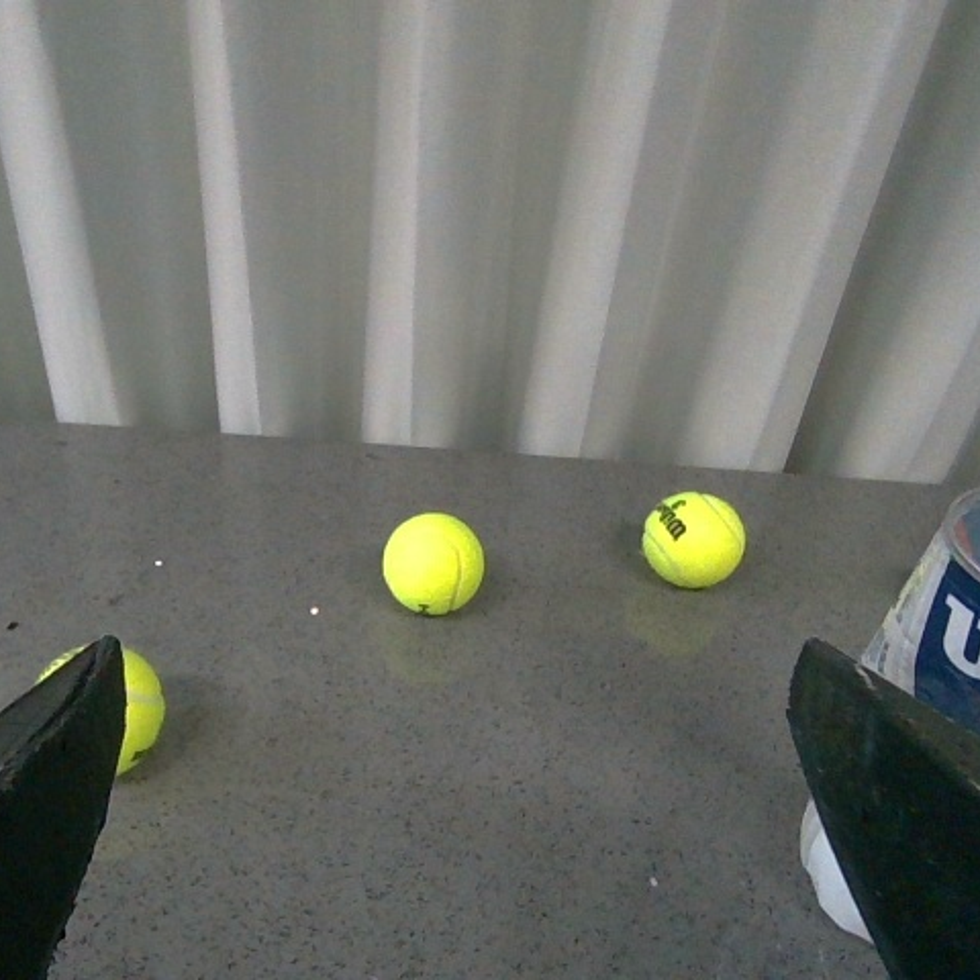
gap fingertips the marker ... no marker in view
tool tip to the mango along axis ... not in view
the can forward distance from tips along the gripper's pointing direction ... 5.7 inches
